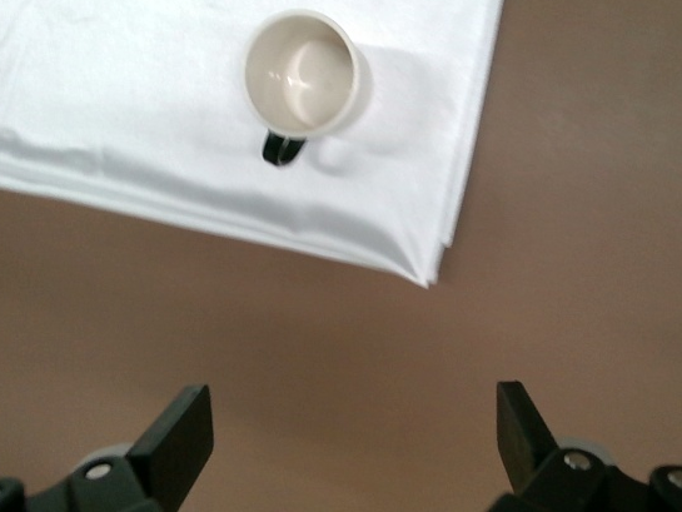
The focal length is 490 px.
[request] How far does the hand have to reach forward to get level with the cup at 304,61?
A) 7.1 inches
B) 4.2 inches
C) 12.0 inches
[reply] C) 12.0 inches
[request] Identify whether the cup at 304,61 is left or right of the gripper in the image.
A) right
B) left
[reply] B) left
